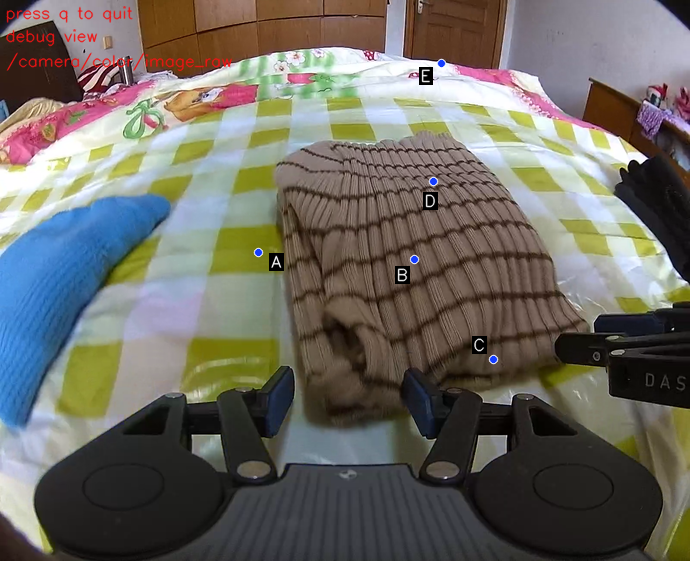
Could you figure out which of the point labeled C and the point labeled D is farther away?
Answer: the point labeled D
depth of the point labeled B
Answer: 188 mm
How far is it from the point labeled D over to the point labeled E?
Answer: 821 mm
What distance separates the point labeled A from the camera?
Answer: 233 mm
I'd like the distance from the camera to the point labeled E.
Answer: 742 mm
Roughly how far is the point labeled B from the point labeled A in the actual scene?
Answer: 116 mm
